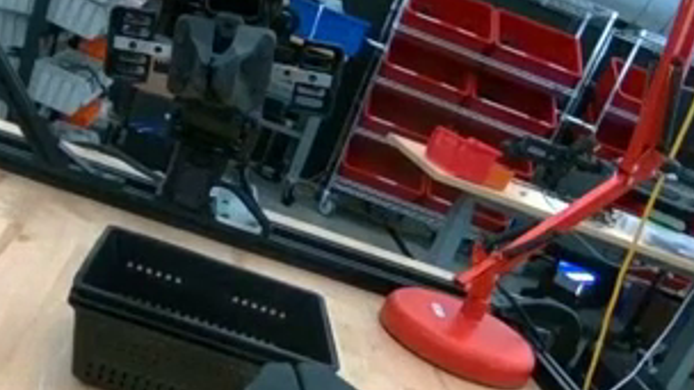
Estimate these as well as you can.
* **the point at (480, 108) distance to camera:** 417.9 centimeters.
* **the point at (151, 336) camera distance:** 38.2 centimeters.
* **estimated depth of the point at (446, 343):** 65.2 centimeters.
